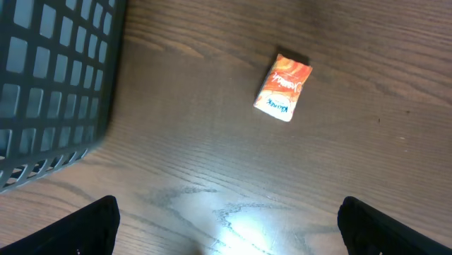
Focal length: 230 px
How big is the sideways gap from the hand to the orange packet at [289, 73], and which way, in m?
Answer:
right 0.077
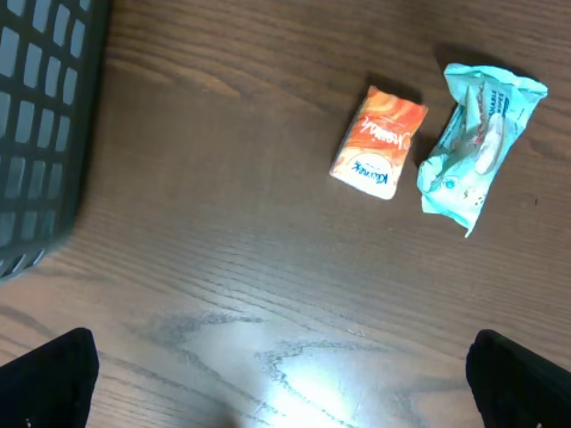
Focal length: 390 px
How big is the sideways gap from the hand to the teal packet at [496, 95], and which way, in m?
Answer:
right 0.151
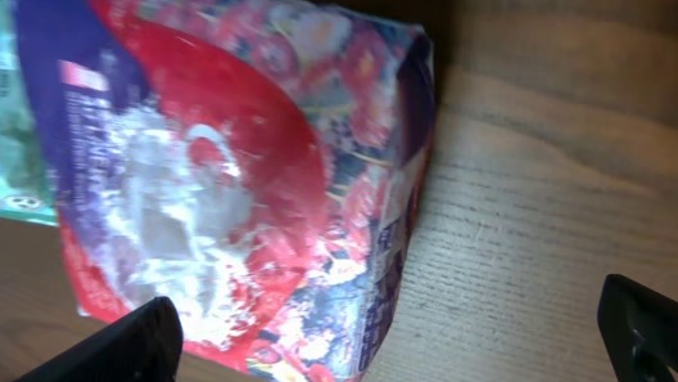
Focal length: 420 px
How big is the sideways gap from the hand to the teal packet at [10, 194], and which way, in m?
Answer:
left 0.159
